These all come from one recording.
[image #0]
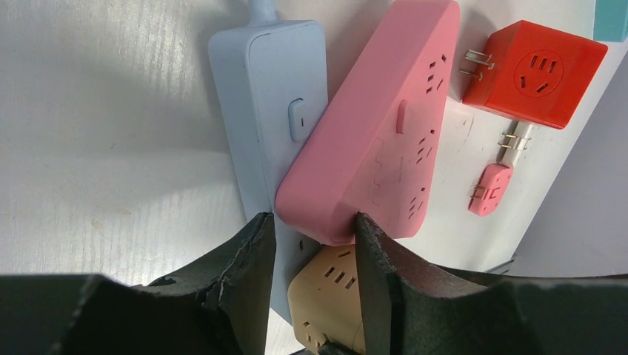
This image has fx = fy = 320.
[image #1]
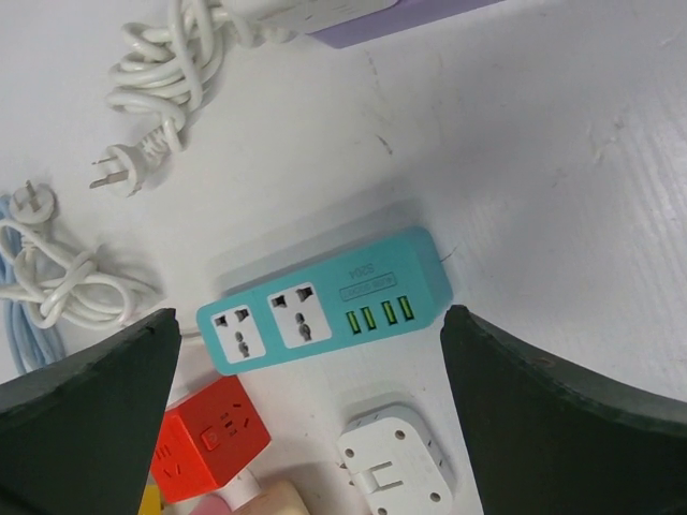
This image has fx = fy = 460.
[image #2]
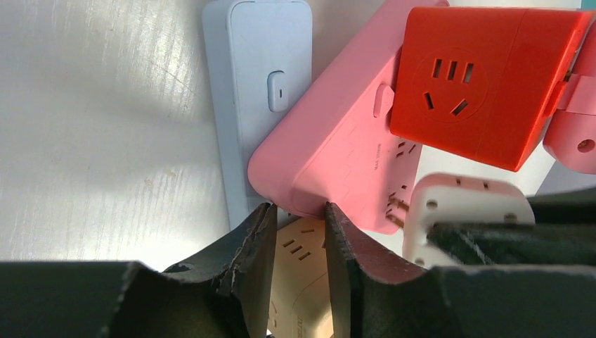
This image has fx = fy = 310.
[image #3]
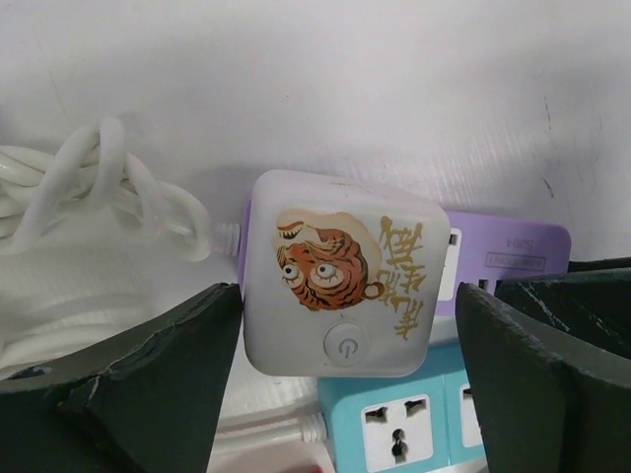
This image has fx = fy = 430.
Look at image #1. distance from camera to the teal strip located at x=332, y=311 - 25.2 centimeters
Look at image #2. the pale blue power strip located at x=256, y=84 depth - 13.0 centimeters
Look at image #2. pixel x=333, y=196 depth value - 15.0 centimeters
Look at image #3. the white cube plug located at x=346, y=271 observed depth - 12.4 centimeters
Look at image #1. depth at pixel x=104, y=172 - 30.1 centimeters
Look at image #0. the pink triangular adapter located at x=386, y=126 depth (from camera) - 15.1 centimeters
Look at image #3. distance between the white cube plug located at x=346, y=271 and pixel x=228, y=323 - 4.2 centimeters
